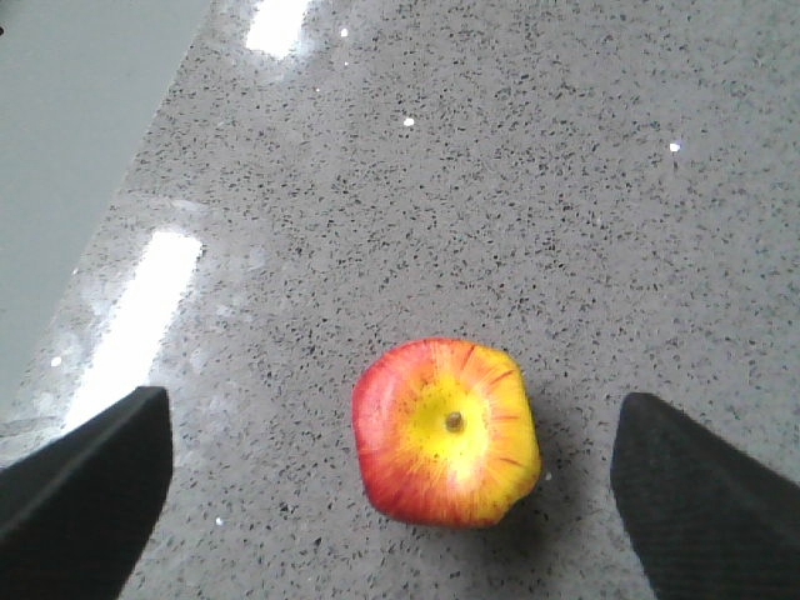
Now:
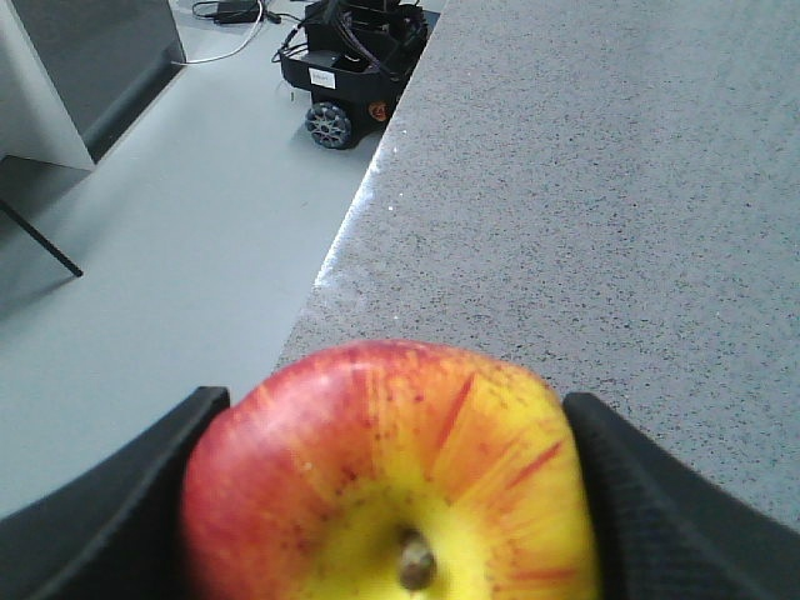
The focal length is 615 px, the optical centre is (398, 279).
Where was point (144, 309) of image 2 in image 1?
[78, 67]
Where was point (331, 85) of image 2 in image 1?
out of view
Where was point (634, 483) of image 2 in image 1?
on the gripper
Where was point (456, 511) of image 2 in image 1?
moved
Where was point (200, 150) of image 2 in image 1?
out of view
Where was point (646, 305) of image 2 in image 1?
[716, 22]
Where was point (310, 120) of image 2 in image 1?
out of view
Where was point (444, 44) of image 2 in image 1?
out of view
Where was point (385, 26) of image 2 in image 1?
out of view
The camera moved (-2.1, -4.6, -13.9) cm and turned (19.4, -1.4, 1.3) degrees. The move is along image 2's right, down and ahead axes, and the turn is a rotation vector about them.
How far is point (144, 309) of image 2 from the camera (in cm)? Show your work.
Same point in image 1: (78, 67)
Lens distortion: small
With the camera's turn undone = (78, 67) rotated by (-19.4, 1.4, -1.3) degrees = (111, 291)
Parallax in x = 111 - 144 = -33 px
Pixels from centre = 111 - 398 = -287 px
Depth = (focal length · move right - pixels from centre · move ahead) / parallax = (615 · (-2.1) - (-287) · (-13.9)) / (-33) = (-1291.5 - 3989.3) / (-33) = -5280.8 / (-33) = 160.0 cm
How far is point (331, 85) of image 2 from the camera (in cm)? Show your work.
Same point in image 1: out of view, so can't triangulate
Estimated depth ≈ 185.6 cm
